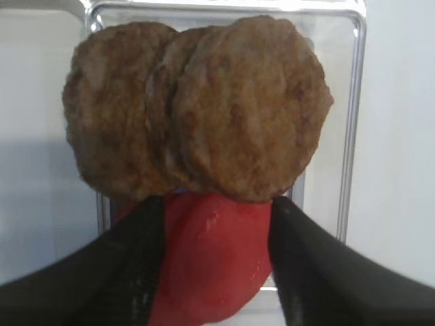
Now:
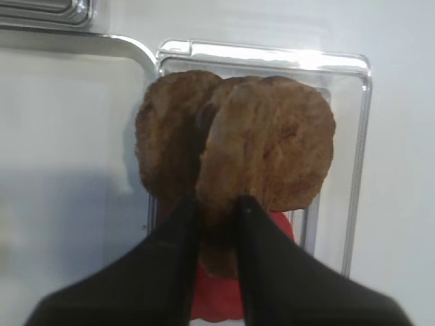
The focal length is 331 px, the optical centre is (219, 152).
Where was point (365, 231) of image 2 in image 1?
[360, 202]
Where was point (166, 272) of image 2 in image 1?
on the gripper
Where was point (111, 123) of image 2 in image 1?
[46, 99]
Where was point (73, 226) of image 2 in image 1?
[17, 228]
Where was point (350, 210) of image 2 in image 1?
[343, 180]
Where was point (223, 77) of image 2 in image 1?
[178, 29]
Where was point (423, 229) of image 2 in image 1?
[424, 194]
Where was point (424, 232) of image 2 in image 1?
[425, 196]
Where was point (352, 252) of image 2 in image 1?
[346, 225]
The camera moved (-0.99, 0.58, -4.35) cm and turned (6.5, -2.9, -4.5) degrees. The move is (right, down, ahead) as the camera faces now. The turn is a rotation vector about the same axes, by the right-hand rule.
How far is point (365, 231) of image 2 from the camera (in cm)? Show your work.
In image 1: (360, 202)
Lens distortion: small
Corrected for the turn = (360, 202) rotated by (-6.5, 2.9, 4.5) degrees = (378, 255)
Parallax in y = 255 - 231 = 24 px
Pixels from centre = 255 - 152 = 103 px
Depth = (focal length · move down - pixels from centre · move ahead) / parallax = (331 · 0.58 - 103 · (-4.35)) / 24 = (191.98 - (-448.05)) / 24 = 640.03 / 24 = 26.7 cm
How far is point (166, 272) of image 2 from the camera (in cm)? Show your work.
In image 1: it moves with the camera, so can't triangulate
Depth ≈ 6.7 cm
